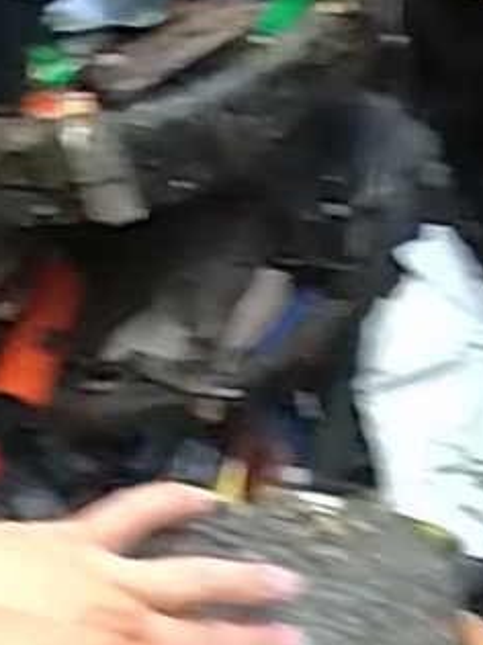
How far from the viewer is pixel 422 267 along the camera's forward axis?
3.254 feet

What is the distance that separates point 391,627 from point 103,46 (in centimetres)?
35.7

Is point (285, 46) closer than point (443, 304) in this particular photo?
Yes

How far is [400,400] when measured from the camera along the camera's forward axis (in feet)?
3.072

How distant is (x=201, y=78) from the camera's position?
662 millimetres

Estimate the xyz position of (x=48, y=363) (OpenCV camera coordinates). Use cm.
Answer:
(-13.7, 3.0, 86.6)

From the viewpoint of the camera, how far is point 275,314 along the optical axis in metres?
0.907

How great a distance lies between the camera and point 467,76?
3.558 ft

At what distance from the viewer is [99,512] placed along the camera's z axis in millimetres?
496

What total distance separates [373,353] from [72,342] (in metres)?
0.244

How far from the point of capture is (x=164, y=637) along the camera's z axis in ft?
1.572

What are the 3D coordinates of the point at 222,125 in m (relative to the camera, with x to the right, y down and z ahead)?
(-0.010, -0.108, 0.666)

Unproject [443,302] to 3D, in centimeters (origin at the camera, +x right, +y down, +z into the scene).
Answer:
(16.3, -1.6, 95.8)

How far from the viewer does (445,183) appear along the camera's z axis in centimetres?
109.9

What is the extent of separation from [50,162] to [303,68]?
0.502 feet

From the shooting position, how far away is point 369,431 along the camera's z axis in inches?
36.81

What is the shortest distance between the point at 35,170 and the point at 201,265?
25.3cm

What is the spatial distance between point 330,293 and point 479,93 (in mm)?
264
